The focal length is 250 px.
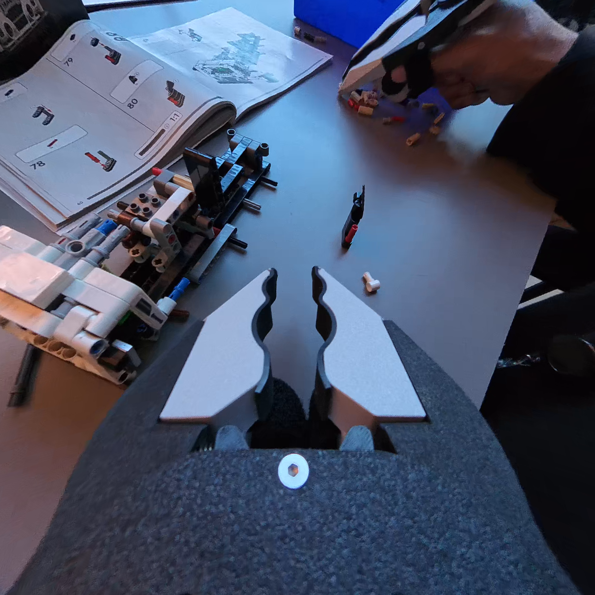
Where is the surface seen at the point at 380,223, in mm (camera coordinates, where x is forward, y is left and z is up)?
(224, -74, 67)

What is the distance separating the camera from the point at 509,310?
20.1 centimetres

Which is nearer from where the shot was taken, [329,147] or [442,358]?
[442,358]

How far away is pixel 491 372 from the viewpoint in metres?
0.177

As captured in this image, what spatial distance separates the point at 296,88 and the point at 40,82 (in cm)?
25.5

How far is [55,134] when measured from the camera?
216mm

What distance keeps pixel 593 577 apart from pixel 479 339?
13.2cm

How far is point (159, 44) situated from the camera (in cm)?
28.9

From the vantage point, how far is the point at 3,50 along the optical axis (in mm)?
230

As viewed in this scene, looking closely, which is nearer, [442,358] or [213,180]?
[213,180]

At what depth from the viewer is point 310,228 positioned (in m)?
0.213

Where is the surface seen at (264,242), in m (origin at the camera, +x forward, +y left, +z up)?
(0.201, 0.026, 0.044)

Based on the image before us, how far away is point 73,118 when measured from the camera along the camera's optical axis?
0.225 metres

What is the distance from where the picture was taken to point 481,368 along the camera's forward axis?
7.00 inches

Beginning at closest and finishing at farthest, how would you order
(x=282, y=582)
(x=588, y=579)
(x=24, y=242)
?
(x=282, y=582) → (x=24, y=242) → (x=588, y=579)

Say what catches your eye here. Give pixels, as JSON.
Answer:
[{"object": "half-built model", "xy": [154, 244]}]

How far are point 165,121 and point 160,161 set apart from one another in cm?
3.8

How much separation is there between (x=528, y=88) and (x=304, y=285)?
29.3 centimetres
